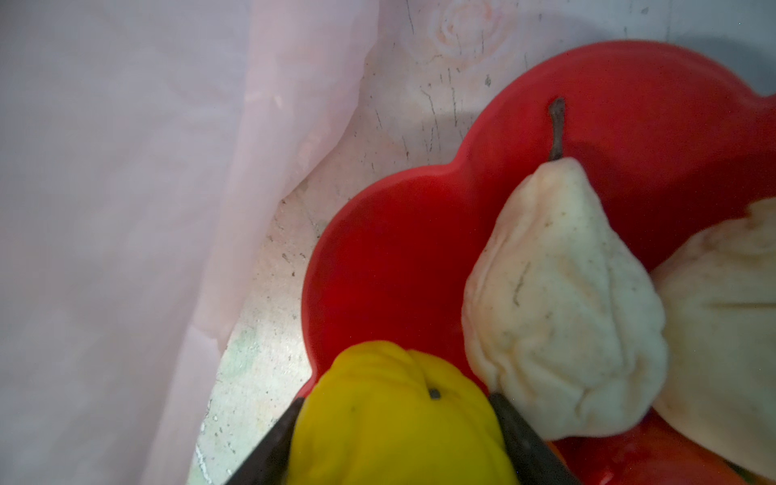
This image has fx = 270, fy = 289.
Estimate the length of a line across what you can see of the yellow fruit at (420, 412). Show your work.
Actual span ≈ 5.6 cm
Edges: (300, 412), (494, 412)
Span in pixels = 494 − 300 = 194 px
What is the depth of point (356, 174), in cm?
15.2
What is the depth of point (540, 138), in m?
0.097
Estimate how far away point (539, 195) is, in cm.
9.0
